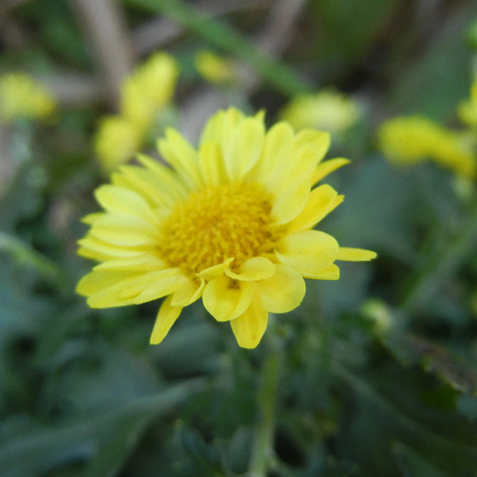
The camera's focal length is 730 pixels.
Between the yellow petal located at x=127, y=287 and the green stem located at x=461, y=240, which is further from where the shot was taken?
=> The green stem is further.
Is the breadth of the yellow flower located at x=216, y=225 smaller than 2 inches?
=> yes
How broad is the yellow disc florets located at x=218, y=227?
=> It's about 0.4 inches across.
